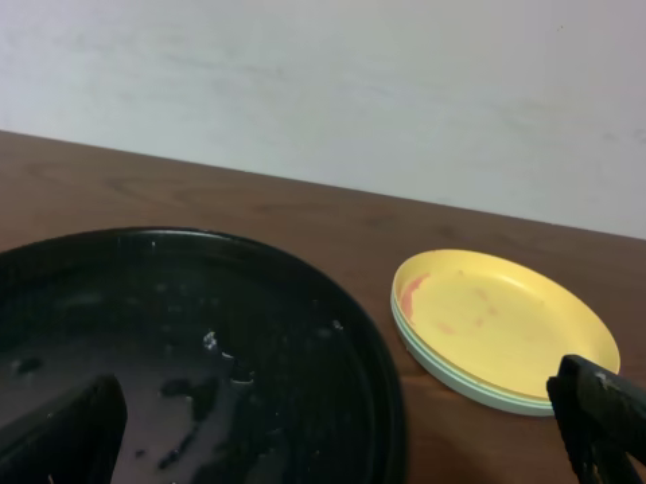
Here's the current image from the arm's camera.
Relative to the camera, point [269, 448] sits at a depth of 10.3 inches.
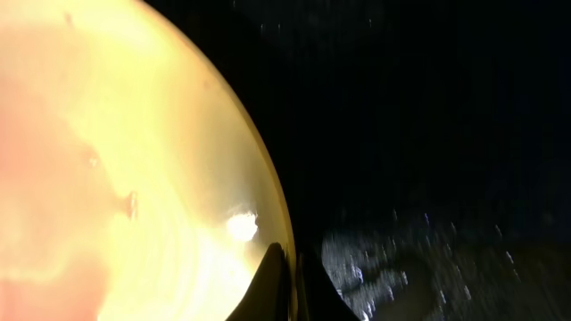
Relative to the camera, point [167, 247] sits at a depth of 4.1 inches.
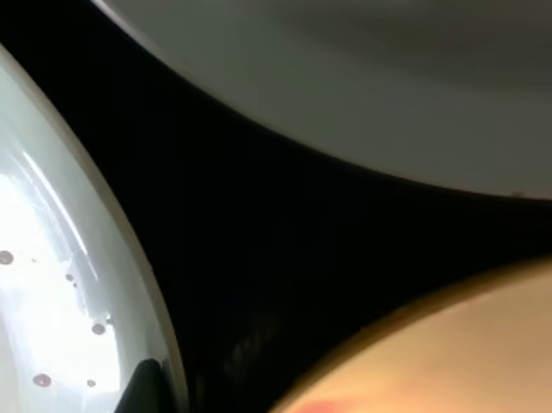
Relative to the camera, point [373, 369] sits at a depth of 3.9 inches.
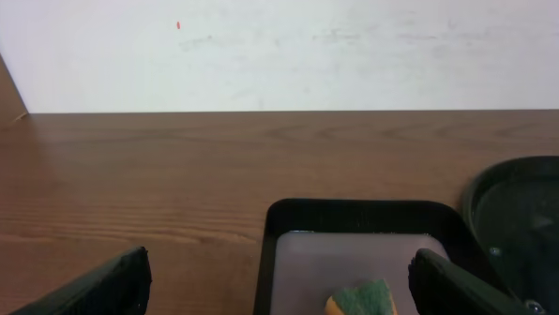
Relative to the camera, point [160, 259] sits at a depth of 11.8 inches.
